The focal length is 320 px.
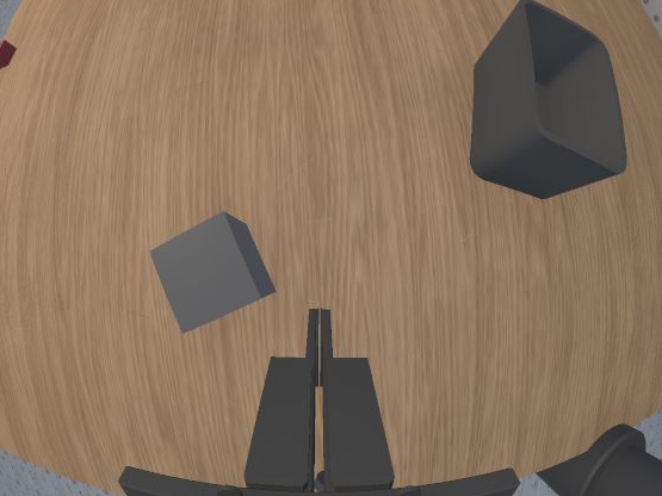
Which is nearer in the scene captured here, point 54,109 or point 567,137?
point 567,137

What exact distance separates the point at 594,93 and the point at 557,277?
0.394ft

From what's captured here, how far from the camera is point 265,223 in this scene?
0.176 meters

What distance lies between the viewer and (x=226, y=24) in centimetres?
18.6

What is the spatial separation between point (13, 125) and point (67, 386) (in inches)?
9.49

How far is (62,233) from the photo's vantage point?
0.572ft

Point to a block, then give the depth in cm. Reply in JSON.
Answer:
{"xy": [211, 271], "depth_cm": 13.3}

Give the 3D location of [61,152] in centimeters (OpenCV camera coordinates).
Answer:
(-20.6, -7.6, 17.9)

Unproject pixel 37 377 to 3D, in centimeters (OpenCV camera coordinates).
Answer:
(-23.5, 10.0, 16.6)

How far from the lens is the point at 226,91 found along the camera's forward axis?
0.595ft

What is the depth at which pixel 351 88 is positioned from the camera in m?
0.182

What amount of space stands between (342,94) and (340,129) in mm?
24

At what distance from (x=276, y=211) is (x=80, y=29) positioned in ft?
0.911

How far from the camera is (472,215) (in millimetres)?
177

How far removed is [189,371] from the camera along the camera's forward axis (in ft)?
0.555

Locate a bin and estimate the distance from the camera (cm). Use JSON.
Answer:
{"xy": [562, 106], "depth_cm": 16.5}

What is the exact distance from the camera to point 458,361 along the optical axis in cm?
17.1
